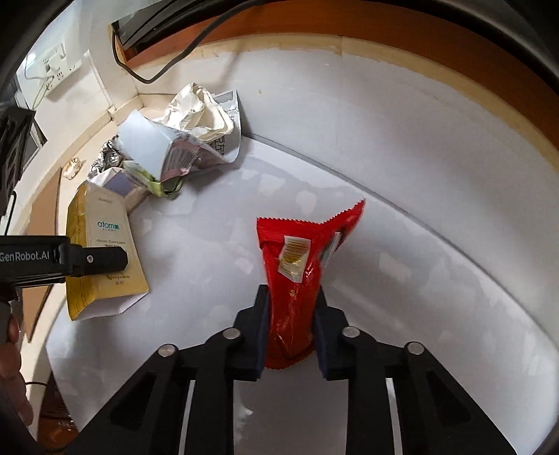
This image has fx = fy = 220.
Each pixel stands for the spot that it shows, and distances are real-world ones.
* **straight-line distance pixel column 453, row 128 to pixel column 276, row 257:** 0.125 m.
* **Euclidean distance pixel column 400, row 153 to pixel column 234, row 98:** 0.171 m.
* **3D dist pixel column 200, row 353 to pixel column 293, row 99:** 0.185 m.
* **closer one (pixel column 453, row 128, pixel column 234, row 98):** Pixel column 453, row 128.
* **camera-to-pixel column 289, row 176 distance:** 0.186 m.
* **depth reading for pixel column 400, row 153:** 0.126 m.
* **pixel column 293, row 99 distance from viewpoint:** 0.152 m.
